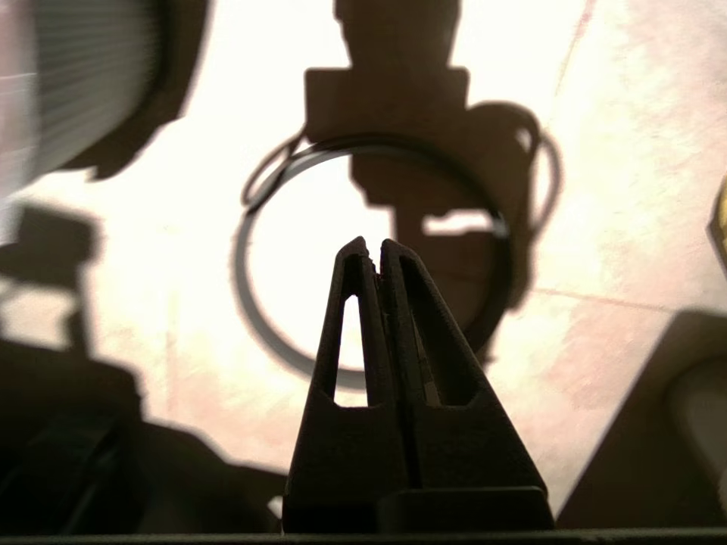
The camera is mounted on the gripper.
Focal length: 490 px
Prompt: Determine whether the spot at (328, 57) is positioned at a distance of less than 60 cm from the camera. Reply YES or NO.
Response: YES

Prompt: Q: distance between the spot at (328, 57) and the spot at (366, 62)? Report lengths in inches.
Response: about 1.2 in

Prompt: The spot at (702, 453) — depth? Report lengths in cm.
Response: about 47.2 cm

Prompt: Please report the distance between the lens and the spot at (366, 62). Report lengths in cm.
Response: about 37.6 cm

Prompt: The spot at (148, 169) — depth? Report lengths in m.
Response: about 0.417 m

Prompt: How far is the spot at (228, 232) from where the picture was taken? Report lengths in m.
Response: about 0.444 m

